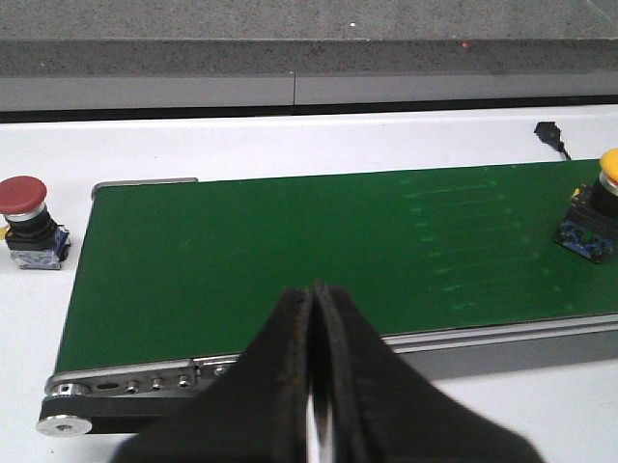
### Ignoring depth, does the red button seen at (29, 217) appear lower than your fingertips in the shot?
no

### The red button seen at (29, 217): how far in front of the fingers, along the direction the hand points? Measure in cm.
23.5

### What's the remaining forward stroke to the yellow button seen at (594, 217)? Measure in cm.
21.0

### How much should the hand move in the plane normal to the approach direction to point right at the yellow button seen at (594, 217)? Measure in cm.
20.0 right, 4.8 down

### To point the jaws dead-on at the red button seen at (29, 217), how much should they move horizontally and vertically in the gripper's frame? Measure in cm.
20.2 left, 5.6 down

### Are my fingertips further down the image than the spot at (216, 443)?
no

